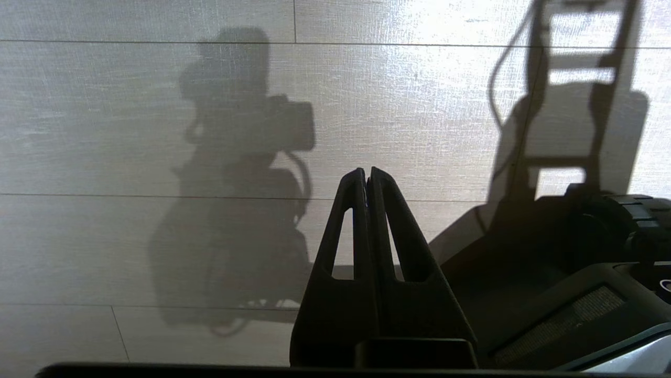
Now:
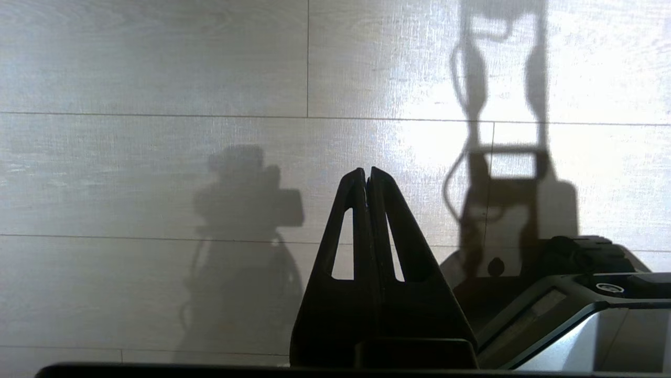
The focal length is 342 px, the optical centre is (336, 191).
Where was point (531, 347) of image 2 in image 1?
[574, 361]
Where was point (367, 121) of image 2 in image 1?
[375, 47]
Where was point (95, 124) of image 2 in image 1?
[15, 54]
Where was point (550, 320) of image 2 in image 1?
[599, 331]
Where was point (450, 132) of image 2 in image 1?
[483, 62]
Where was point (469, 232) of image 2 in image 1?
[494, 187]
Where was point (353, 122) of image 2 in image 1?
[356, 49]
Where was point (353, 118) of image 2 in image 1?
[355, 43]
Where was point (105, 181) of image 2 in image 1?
[49, 130]
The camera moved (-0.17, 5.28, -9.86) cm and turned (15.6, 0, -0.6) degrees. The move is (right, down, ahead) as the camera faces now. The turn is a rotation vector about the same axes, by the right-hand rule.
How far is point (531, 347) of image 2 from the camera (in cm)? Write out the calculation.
Same point in image 1: (574, 361)
Lens distortion: small
Without the rotation = (574, 361) rotated by (-15.6, 0, 0.6) degrees = (621, 503)
Shift in y = 503 - 347 = 156 px
Pixels from centre = 503 - 191 = 312 px
Depth = (focal length * move down - pixels from centre * move ahead) / shift = (342 * 5.28 - 312 * (-9.86)) / 156 = (1805.76 - (-3076.32)) / 156 = 4882.08 / 156 = 31.3 cm
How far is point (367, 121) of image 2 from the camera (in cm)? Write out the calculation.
Same point in image 1: (375, 47)
Lens distortion: small
Without the rotation = (375, 47) rotated by (-15.6, 0, 0.6) degrees = (373, 148)
Shift in y = 148 - 121 = 27 px
Pixels from centre = 148 - 191 = -43 px
Depth = (focal length * move down - pixels from centre * move ahead) / shift = (342 * 5.28 - (-43) * (-9.86)) / 27 = (1805.76 - 423.98) / 27 = 1381.78 / 27 = 51.2 cm
